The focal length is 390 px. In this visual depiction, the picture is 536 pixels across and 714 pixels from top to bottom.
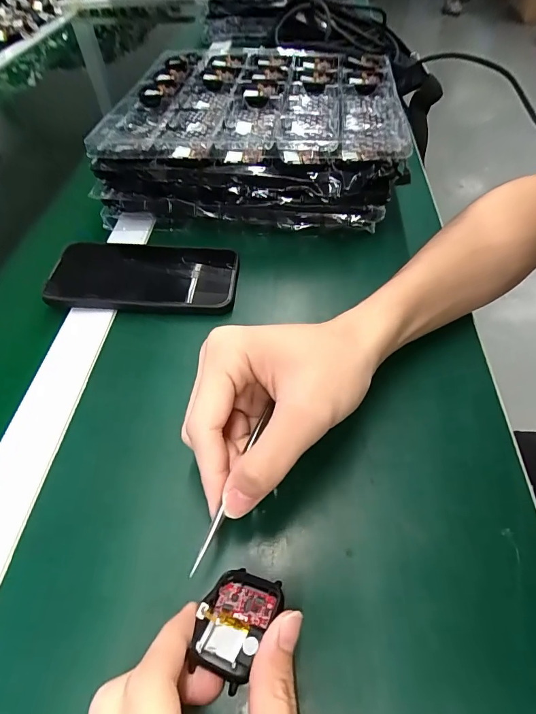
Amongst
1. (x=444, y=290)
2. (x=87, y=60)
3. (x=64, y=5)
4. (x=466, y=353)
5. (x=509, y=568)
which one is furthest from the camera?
(x=87, y=60)

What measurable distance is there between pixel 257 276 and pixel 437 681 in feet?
1.09

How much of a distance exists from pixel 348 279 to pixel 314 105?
6.96 inches

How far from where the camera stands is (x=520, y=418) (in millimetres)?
1231

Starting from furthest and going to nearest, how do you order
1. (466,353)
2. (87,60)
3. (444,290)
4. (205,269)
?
(87,60) → (205,269) → (466,353) → (444,290)

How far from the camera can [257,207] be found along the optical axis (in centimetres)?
37.0

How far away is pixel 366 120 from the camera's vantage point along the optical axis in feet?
1.21

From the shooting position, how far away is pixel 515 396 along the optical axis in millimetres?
1248

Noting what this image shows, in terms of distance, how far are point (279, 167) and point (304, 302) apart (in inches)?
5.63

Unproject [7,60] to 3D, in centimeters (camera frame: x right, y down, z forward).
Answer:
(-66.3, -75.5, 99.9)

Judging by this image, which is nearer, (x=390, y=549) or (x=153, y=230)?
(x=390, y=549)

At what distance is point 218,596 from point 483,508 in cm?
15.9

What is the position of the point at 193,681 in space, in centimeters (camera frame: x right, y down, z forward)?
(-3.3, 14.5, 17.5)

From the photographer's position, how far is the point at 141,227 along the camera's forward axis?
1.334 ft

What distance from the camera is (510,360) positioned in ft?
4.15

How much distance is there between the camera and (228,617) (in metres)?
0.19

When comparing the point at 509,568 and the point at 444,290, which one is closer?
the point at 509,568

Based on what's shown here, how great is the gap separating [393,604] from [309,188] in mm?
316

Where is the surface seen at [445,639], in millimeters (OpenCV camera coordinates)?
(93, 147, 204)

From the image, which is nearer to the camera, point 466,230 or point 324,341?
point 324,341

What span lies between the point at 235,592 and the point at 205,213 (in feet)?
1.06

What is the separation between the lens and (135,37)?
1.62 meters

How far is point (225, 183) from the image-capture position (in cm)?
35.2
